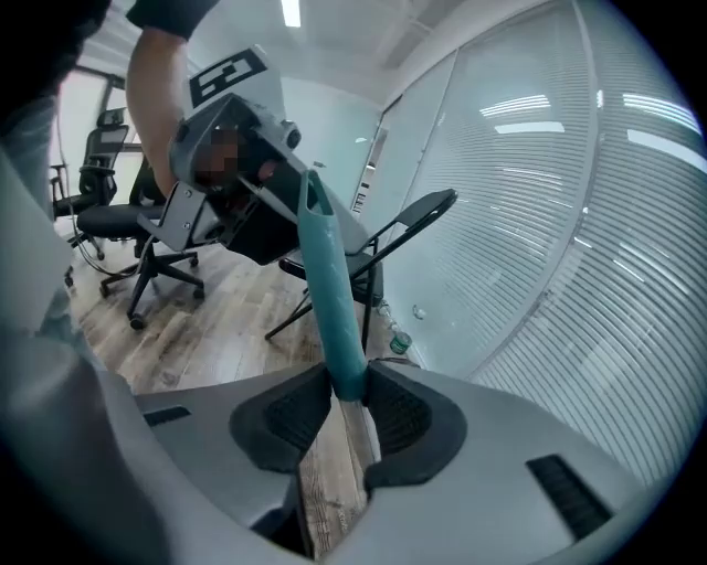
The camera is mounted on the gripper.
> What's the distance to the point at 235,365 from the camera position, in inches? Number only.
20.7
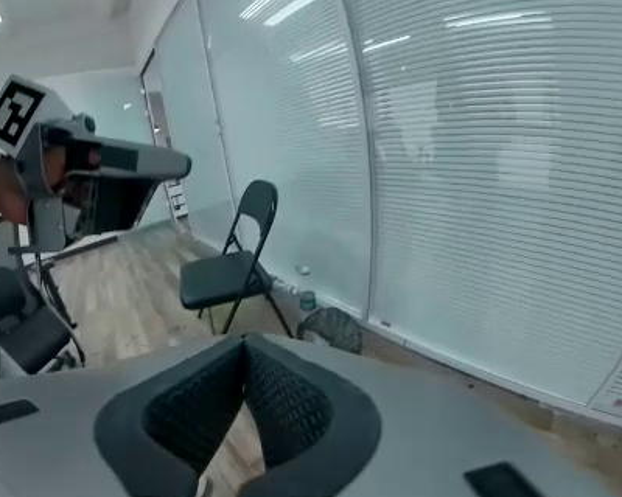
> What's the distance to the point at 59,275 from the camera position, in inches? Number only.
65.9
